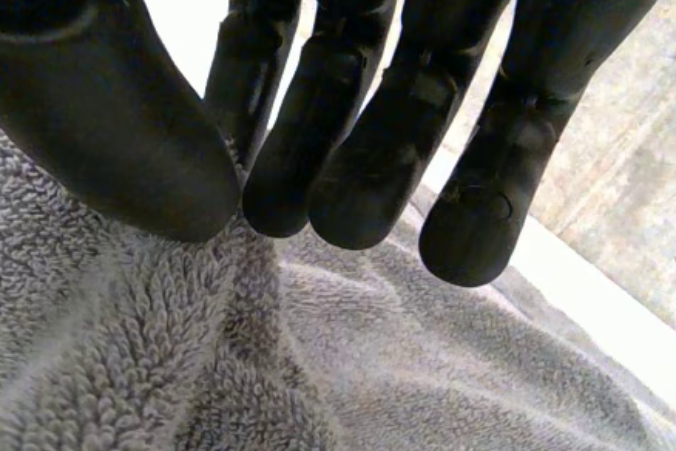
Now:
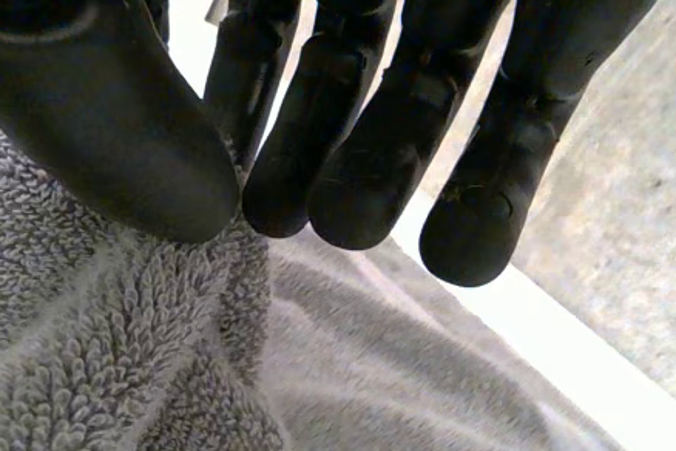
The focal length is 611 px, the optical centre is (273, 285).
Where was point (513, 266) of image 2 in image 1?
[583, 259]
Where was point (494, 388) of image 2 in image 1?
[587, 382]
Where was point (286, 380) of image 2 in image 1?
[380, 369]
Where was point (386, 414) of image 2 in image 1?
[483, 405]
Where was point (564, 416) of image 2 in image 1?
[660, 414]
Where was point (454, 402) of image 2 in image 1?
[546, 395]
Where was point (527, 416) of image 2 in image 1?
[622, 412]
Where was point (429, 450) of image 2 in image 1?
[529, 444]
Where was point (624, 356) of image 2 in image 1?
out of view
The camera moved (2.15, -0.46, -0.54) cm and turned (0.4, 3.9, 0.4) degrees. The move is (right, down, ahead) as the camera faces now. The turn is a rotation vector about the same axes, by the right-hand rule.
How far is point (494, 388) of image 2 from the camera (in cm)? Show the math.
In image 1: (587, 382)
Lens distortion: small
With the camera's turn undone = (587, 382) rotated by (-0.4, -3.9, -0.4) degrees = (537, 381)
Shift in x = 537 − 494 = 43 px
Pixels from centre = 537 − 273 = 264 px
Depth = (focal length × move right − pixels from centre × move ahead) ÷ shift = (611 × 2.15 − 264 × (-0.54)) ÷ 43 = (1313.65 − (-142.56)) ÷ 43 = 1456.21 ÷ 43 = 33.9 cm
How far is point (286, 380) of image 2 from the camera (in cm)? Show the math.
In image 1: (380, 369)
Lens distortion: small
With the camera's turn undone = (380, 369) rotated by (-0.4, -3.9, -0.4) degrees = (338, 372)
Shift in x = 338 − 286 = 52 px
Pixels from centre = 338 − 273 = 65 px
Depth = (focal length × move right − pixels from centre × move ahead) ÷ shift = (611 × 2.15 − 65 × (-0.54)) ÷ 52 = (1313.65 − (-35.1)) ÷ 52 = 1348.75 ÷ 52 = 25.9 cm
